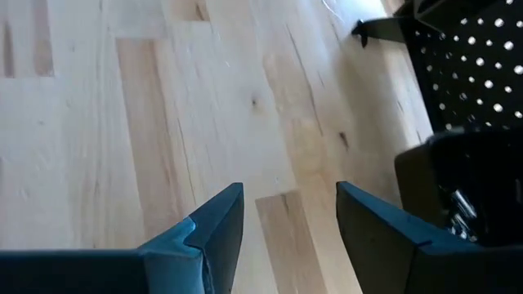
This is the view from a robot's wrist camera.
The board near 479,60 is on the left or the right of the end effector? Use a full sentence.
To center on the board near 479,60, the arm must translate right.
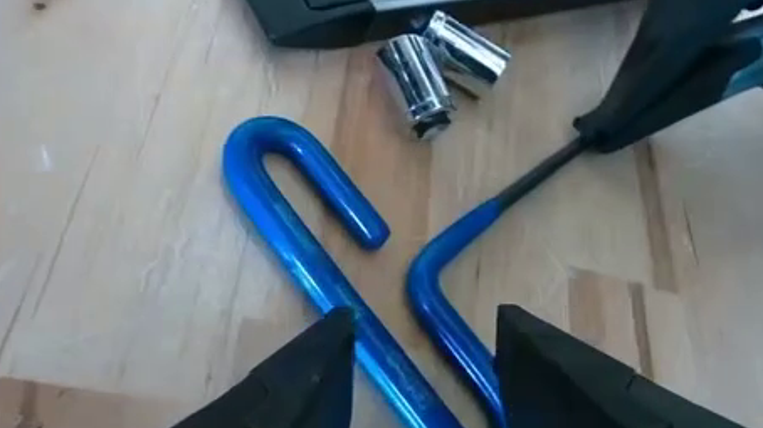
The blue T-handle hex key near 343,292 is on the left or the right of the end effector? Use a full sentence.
To center on the blue T-handle hex key near 343,292, the arm must translate left.
